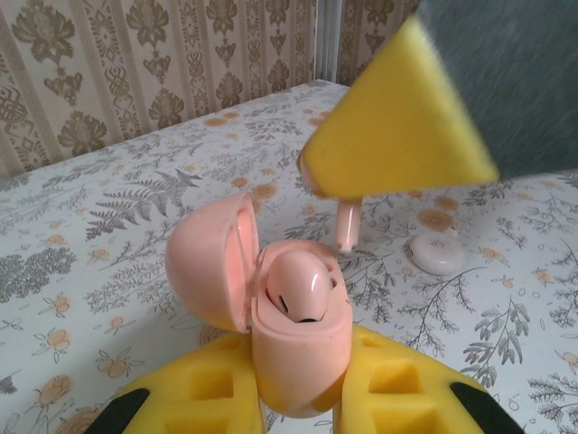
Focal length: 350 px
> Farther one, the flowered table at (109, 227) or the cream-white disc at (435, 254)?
The flowered table.
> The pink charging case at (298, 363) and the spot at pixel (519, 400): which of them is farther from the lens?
The spot at pixel (519, 400).
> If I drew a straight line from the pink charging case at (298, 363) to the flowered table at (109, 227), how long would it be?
About 37.0 centimeters.
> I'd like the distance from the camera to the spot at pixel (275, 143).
About 55.0 centimeters.
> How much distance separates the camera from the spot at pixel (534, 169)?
About 6.6 centimeters.
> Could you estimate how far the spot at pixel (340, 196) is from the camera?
About 8.5 centimeters.
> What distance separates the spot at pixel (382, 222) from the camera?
About 38.7 centimeters.
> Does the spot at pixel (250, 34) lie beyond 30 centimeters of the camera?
Yep.
